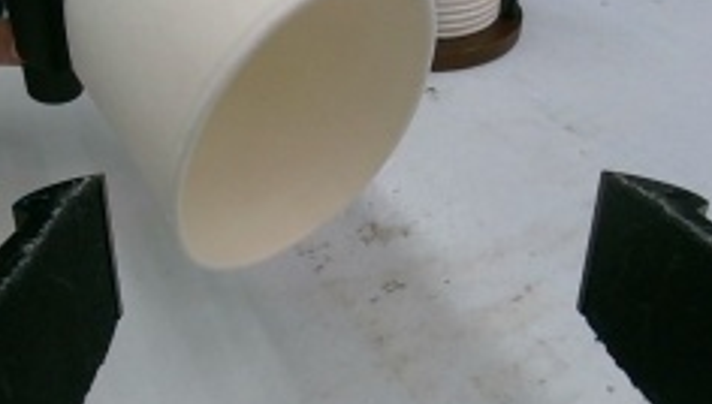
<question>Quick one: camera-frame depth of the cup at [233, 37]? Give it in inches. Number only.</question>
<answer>5</answer>
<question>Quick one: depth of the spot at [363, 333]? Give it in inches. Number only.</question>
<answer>9</answer>
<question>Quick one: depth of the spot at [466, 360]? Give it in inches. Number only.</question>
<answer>9</answer>
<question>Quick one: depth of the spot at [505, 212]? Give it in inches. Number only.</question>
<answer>11</answer>
